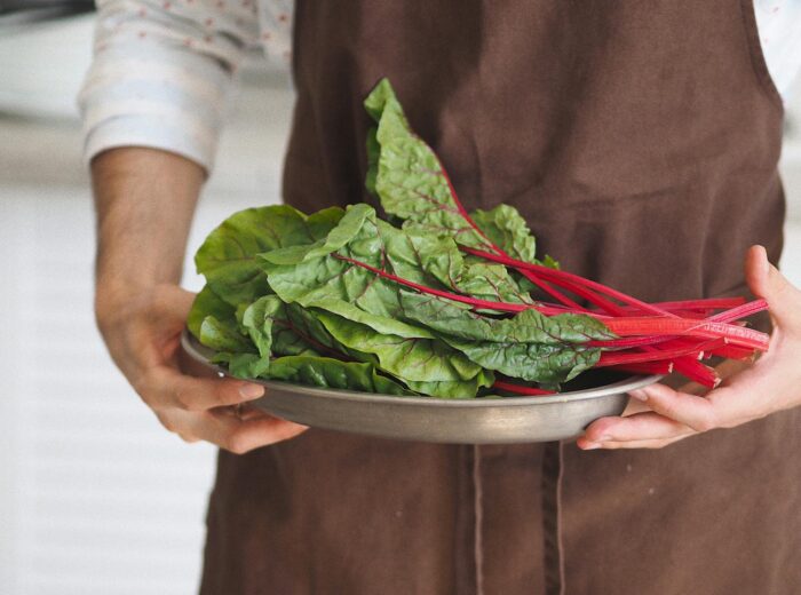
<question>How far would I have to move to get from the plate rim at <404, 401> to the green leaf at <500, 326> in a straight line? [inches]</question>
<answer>about 3.8in</answer>
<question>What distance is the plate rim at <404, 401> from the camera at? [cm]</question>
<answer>about 84.5cm</answer>
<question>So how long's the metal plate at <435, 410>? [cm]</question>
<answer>about 28.3cm</answer>
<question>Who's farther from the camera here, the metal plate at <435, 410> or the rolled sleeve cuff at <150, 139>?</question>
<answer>the rolled sleeve cuff</answer>
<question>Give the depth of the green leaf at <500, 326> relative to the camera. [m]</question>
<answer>about 0.909m</answer>
